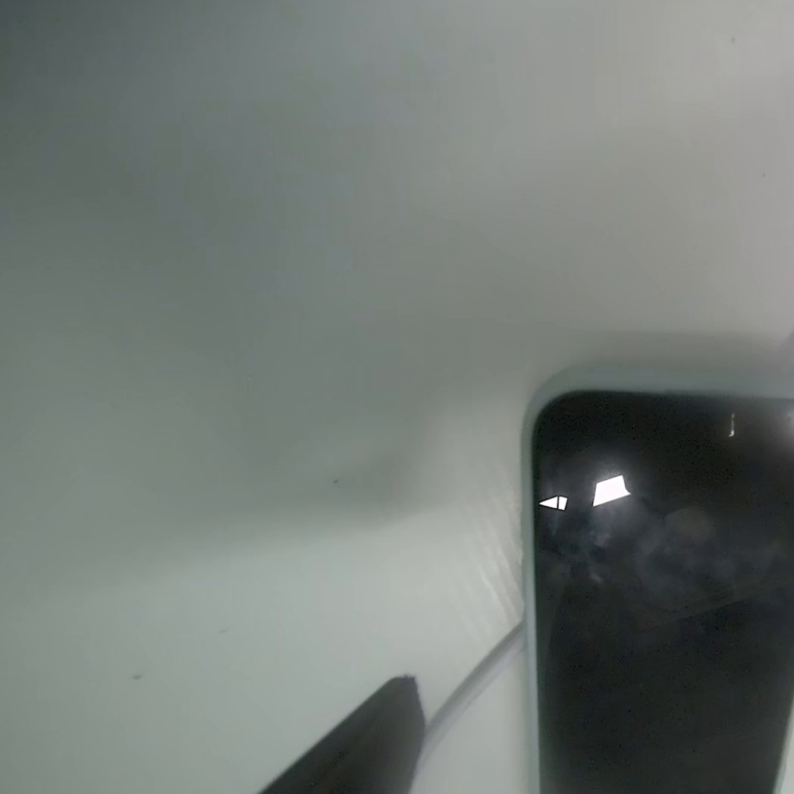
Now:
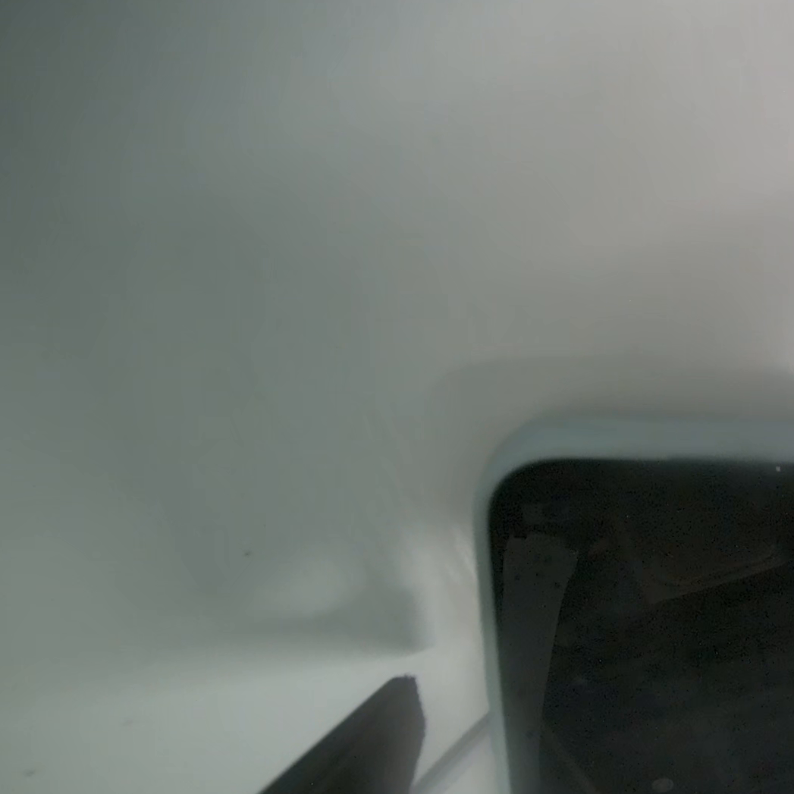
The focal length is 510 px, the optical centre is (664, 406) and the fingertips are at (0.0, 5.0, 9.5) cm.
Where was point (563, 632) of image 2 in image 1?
[583, 538]
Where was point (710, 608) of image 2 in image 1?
[695, 517]
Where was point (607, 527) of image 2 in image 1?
[619, 452]
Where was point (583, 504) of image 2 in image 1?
[601, 433]
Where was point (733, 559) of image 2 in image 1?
[713, 475]
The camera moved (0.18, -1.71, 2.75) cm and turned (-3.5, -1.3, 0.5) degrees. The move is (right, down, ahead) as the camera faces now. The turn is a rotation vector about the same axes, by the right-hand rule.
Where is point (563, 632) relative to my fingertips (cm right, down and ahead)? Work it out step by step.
Match in image 1: (583, 538)
Lens distortion: small
With the camera's turn undone = (583, 538) rotated by (3.5, 1.3, -0.5) degrees = (597, 505)
Parallax in y = 505 - 632 = -127 px
Pixels from centre = 505 - 406 = 99 px
Depth = (focal length * move down - pixels from centre * move ahead) / parallax = (510 * (-1.71) - 99 * 2.75) / (-127) = (-872.1 - 272.25) / (-127) = -1144.35 / (-127) = 9.0 cm
Right of the camera ≈ -1.8 cm
Down from the camera ≈ 3.7 cm
Offset = (right, down, depth) - fingertips = (-1.8, 3.7, 9.0) - (0.0, 5.0, 9.5) = (-1.8, -1.3, -0.5) cm
Would closing now pinch that exact spot? maybe
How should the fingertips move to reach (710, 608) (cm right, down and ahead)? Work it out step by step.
Match in image 1: (695, 517)
Lens distortion: small
With the camera's turn undone = (695, 517) rotated by (3.5, 1.3, -0.5) degrees = (707, 485)
Parallax in y = 485 - 608 = -123 px
Pixels from centre = 485 - 406 = 79 px
Depth = (focal length * move down - pixels from centre * move ahead) / parallax = (510 * (-1.71) - 79 * 2.75) / (-123) = (-872.1 - 217.25) / (-123) = -1089.35 / (-123) = 8.9 cm
Right of the camera ≈ 0.8 cm
Down from the camera ≈ 3.3 cm
Offset = (right, down, depth) - fingertips = (0.8, 3.3, 8.9) - (0.0, 5.0, 9.5) = (0.8, -1.7, -0.6) cm
Would closing now pinch that exact spot? no
